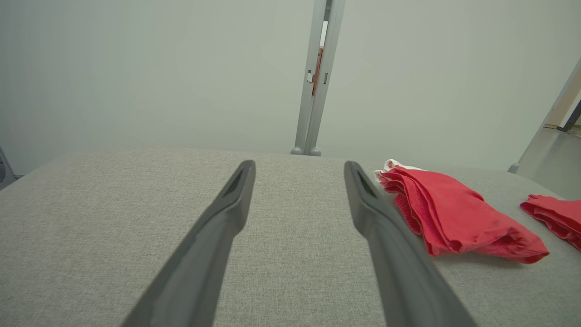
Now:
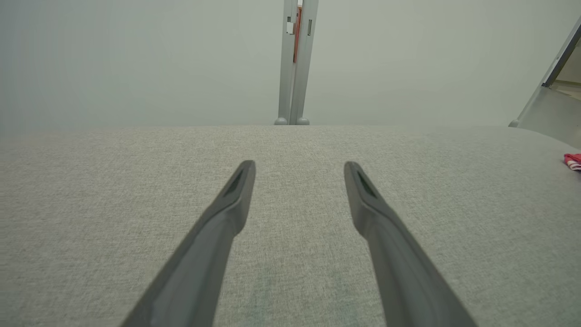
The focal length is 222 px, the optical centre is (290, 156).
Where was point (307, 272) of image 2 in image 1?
[306, 246]
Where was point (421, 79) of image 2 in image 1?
[421, 123]
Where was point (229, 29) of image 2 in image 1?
[262, 77]
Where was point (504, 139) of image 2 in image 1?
[480, 179]
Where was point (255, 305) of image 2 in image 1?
[274, 258]
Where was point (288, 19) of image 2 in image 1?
[309, 71]
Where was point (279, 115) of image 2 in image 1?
[296, 145]
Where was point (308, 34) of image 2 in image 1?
[324, 83]
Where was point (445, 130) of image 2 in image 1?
[429, 168]
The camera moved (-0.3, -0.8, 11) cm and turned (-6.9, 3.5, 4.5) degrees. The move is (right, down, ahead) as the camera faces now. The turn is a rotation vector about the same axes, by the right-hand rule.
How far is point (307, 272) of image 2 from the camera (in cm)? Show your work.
Same point in image 1: (306, 246)
Lens distortion: small
With the camera's turn undone = (306, 246) rotated by (6.9, -3.5, -4.5) degrees = (298, 215)
Parallax in y = 215 - 272 = -57 px
Pixels from centre = 215 - 156 = 59 px
Depth = (focal length · move down - pixels from centre · move ahead) / parallax = (222 · (-0.8) - 59 · 11) / (-57) = (-177.6 - 649) / (-57) = -826.6 / (-57) = 14.5 cm
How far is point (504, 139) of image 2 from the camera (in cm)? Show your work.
Same point in image 1: (480, 179)
Lens distortion: too large to triangulate
Estimated depth ≈ 38.7 cm
